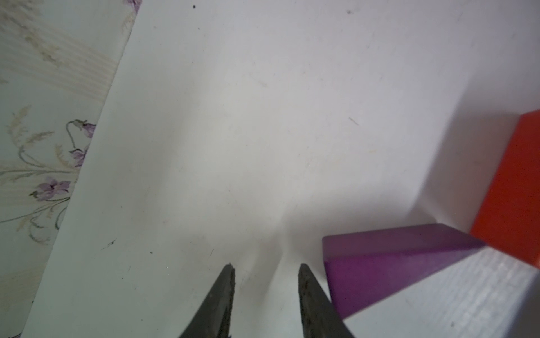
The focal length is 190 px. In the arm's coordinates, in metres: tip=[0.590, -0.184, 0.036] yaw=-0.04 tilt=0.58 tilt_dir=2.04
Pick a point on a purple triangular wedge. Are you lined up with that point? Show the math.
Purple triangular wedge: at (362, 272)
Spot straight below the gripper: (277, 255)
Offset right in the picture ≈ 0.043 m
Offset up in the picture ≈ 0.009 m (measured parallel to the ground, though from here the point appears below the landing spot)
Picture right, in the arm's axes = (cos(yaw), sin(yaw)) = (cos(-0.04), sin(-0.04)) = (0.999, -0.040)
Picture up, in the arm's axes = (-sin(yaw), cos(yaw)) = (0.040, 0.999)
Move = offset right × picture right + offset up × picture up = 0.043 × (0.999, -0.040) + 0.009 × (0.040, 0.999) = (0.043, 0.007) m
New position = tip + move = (0.590, -0.184) + (0.043, 0.007) = (0.633, -0.177) m
Length of the move = √(0.043² + 0.007²) = 0.044 m
Lined up (within 0.02 m)? 0.044 ≥ 0.02, so no
